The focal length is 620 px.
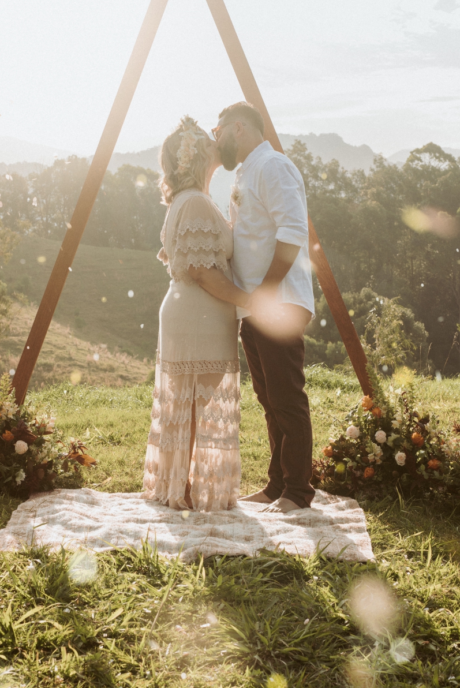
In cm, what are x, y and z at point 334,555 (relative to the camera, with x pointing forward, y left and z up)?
(319, -55, -110)

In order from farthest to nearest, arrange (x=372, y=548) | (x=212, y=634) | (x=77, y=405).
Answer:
(x=77, y=405)
(x=372, y=548)
(x=212, y=634)

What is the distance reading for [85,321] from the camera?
3368 centimetres

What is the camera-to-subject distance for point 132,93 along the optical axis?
4.45 metres

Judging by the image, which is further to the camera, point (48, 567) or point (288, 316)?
point (288, 316)

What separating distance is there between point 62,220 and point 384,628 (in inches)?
1537

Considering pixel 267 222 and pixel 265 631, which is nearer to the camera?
pixel 265 631

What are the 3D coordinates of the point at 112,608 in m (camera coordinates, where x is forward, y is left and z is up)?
(2.62, 0.50, -1.14)

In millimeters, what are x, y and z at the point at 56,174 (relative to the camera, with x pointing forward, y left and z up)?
(38355, 10422, 10141)

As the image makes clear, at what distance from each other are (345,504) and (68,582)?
1.96 metres

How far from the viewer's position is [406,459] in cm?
408

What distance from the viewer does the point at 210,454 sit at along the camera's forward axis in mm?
3930

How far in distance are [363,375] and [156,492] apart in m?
1.71

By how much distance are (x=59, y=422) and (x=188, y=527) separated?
326 cm

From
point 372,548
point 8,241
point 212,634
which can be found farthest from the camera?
point 8,241

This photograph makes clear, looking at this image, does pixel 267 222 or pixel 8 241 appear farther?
pixel 8 241

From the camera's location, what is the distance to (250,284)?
3.88 metres

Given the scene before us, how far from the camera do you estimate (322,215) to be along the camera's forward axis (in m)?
37.8

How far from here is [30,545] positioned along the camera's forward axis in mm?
3186

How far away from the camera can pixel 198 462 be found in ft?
12.9

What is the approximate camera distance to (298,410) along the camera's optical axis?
3.91 metres

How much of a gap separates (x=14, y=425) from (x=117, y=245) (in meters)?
35.8

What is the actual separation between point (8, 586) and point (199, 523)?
4.07 ft
